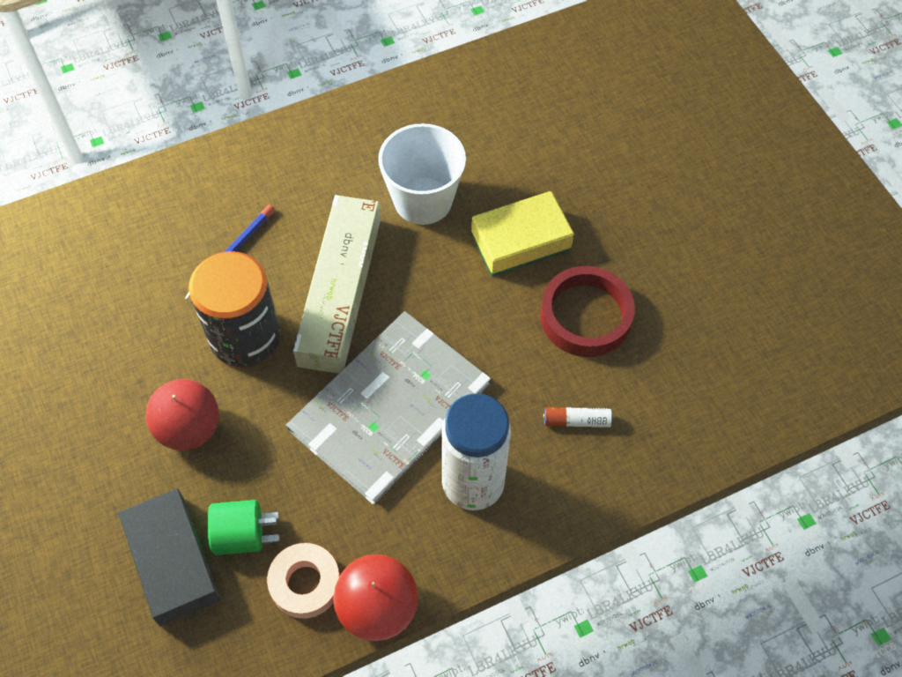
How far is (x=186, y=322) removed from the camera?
1173mm

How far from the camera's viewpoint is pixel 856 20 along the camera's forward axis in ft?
8.349

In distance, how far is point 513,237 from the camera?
1.185 meters

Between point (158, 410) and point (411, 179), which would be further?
point (411, 179)

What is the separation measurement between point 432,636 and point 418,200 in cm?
95.5

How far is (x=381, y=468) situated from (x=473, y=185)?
1.170 feet

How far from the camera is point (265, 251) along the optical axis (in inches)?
47.83

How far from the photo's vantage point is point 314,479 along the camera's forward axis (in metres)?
1.091

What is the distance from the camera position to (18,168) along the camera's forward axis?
2.336 meters

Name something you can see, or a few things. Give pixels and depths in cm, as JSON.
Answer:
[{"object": "book", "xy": [386, 406], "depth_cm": 111.4}]

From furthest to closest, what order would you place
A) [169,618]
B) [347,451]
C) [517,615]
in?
[517,615] → [347,451] → [169,618]

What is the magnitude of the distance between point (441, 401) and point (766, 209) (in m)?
0.434

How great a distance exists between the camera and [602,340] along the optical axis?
3.732 feet

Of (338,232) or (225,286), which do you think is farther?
(338,232)

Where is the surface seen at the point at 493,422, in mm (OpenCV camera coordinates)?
(37, 72, 962)

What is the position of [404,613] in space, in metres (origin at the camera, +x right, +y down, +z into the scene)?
(-0.040, 0.240, 0.977)

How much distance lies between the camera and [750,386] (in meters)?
1.141

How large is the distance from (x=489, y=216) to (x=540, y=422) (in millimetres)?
233
